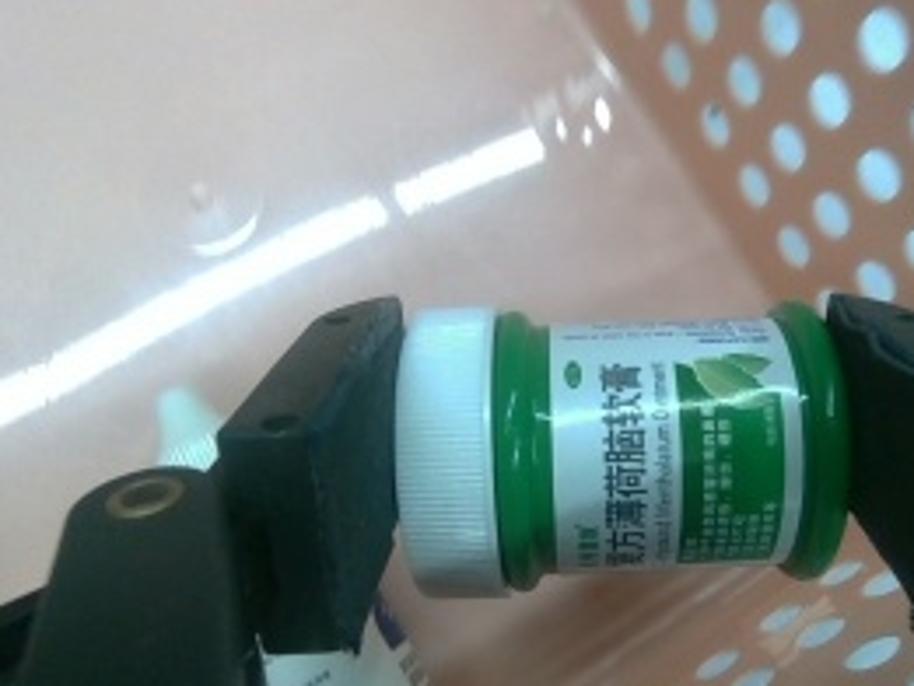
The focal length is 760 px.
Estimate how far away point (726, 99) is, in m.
0.150
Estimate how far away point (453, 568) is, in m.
0.086
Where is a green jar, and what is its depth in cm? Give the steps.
Location: (618, 446)
Endpoints: (397, 453), (845, 449)
Size in pixels = sqrt((845 - 397)**2 + (453 - 449)**2) = 448 px
Physical size ~ 5.0 cm
Depth = focal length * physical size / size in pixels = 760 * 5.0 / 448 = 8.5 cm
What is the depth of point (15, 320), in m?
0.153
